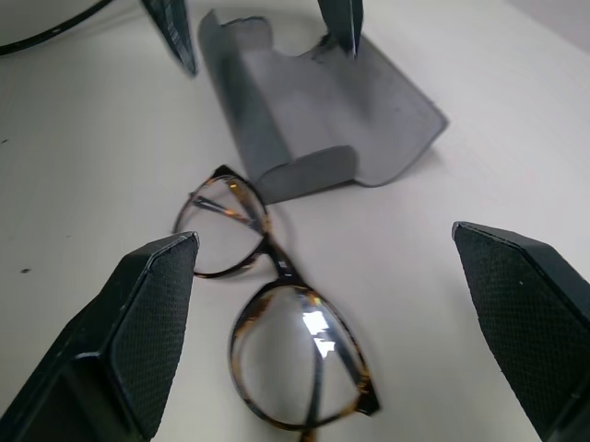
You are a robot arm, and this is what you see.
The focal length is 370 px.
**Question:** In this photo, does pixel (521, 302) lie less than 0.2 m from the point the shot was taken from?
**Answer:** Yes.

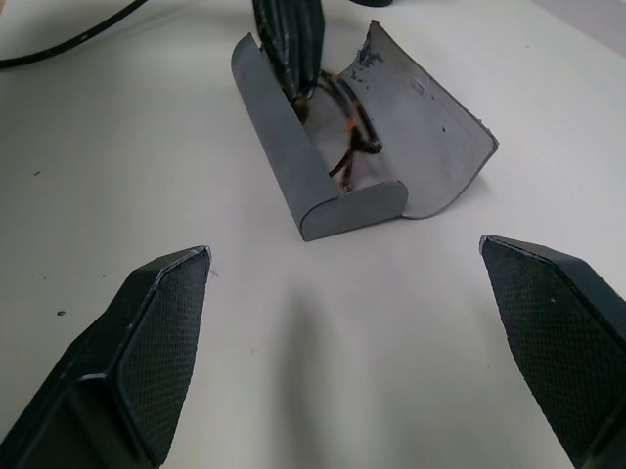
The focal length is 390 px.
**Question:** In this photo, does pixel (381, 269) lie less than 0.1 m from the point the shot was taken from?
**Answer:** No.

